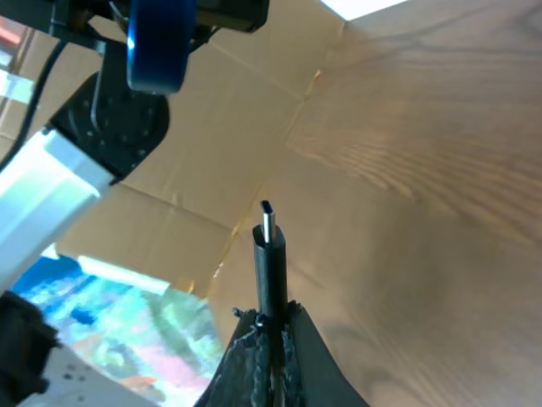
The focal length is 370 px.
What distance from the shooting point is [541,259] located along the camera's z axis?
32.9 centimetres

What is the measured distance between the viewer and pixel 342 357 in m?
0.48

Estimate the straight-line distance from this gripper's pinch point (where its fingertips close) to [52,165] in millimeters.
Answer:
198

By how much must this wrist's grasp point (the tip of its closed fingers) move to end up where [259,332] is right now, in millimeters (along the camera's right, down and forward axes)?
(-1, -6, -15)

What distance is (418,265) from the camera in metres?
0.44

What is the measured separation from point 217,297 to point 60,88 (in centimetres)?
58.3

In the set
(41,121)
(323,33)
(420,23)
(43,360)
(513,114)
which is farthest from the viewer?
(323,33)

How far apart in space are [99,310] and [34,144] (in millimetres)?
819

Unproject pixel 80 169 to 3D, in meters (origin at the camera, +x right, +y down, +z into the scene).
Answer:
(-0.122, -0.022, 0.231)

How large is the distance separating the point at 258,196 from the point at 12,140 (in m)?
0.56

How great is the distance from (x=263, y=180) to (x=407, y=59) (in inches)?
17.99

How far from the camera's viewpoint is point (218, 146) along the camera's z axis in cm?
90.2

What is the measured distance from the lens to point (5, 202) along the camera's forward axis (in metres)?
0.23

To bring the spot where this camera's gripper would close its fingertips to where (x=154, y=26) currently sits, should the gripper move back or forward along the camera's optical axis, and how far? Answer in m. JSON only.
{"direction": "back", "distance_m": 0.050}

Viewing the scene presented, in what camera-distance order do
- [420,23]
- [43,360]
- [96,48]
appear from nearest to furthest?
[96,48]
[43,360]
[420,23]

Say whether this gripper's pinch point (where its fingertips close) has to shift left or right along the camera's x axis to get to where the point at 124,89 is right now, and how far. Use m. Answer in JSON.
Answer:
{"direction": "left", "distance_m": 0.086}

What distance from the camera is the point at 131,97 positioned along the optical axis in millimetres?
219

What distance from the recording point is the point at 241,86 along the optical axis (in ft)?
2.89

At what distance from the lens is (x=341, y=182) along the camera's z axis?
2.130 feet

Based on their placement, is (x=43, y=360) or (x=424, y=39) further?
(x=424, y=39)

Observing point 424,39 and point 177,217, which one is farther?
point 177,217

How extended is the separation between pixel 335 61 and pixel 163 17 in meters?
0.91

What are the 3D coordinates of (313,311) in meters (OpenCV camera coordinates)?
(0.066, 0.168, 0.571)

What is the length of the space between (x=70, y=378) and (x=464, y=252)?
16.26 inches

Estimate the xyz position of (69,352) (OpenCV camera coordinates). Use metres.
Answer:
(-0.193, 0.142, 0.345)

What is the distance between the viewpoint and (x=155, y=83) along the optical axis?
1.96 inches

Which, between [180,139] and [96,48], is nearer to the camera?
[96,48]
